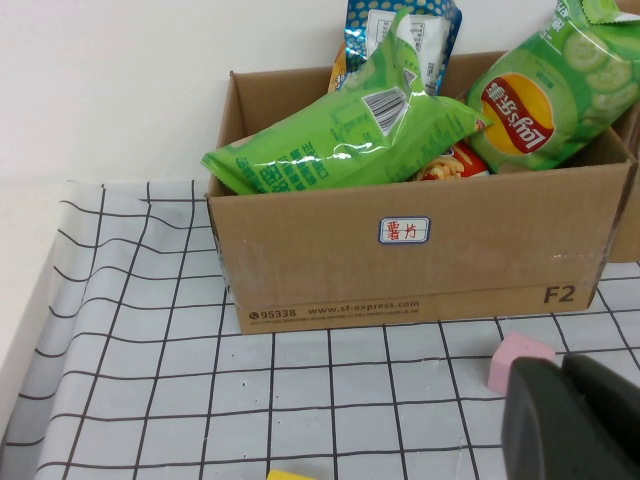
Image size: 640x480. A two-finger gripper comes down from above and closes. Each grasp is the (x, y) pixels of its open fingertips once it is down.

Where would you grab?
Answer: [[475, 383], [549, 354]]

